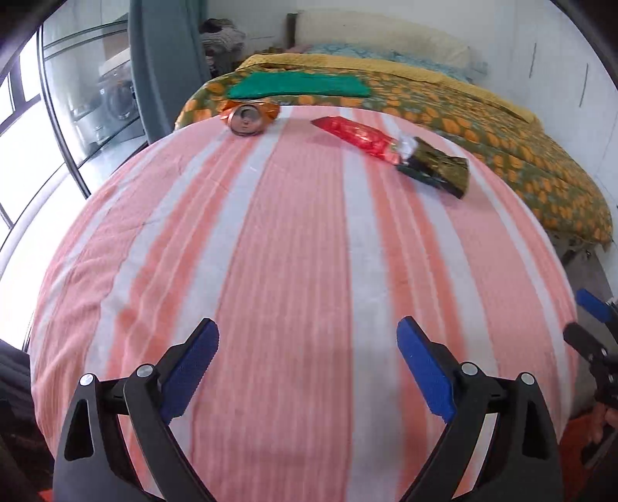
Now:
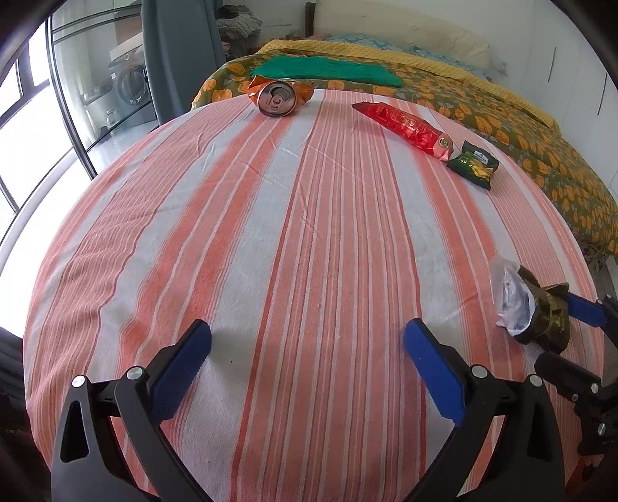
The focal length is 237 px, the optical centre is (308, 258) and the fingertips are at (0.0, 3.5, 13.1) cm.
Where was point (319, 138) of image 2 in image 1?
[281, 155]
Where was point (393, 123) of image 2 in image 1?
[349, 135]
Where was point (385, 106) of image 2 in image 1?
[341, 120]
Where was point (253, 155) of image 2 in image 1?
[223, 173]
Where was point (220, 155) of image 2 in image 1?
[197, 173]
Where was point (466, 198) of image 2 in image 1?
[413, 200]
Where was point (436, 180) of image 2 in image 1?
[383, 185]
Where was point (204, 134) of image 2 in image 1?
[184, 155]
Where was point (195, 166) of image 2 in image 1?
[176, 184]
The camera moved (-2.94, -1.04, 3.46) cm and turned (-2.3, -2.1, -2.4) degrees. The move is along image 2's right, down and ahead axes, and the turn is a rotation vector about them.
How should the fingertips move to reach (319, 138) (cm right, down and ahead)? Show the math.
In image 1: (281, 155)
Lens distortion: too large to triangulate
Depth by eye ≈ 22.5 cm
Right of the camera ≈ 1.1 cm
Down from the camera ≈ -12.5 cm
From the fingertips = (right, down, depth) − fingertips = (1.1, -12.5, 22.5) − (0.0, 3.5, 13.1) = (1.1, -16.0, 9.4) cm
Between the fingers? no
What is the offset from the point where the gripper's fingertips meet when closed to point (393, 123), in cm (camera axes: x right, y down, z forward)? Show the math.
In image 1: (349, 135)
Lens distortion: too large to triangulate
Depth by eye ≈ 22.4 cm
Right of the camera ≈ 9.7 cm
Down from the camera ≈ -15.3 cm
From the fingertips = (right, down, depth) − fingertips = (9.7, -15.3, 22.4) − (0.0, 3.5, 13.1) = (9.7, -18.8, 9.3) cm
Between the fingers? no
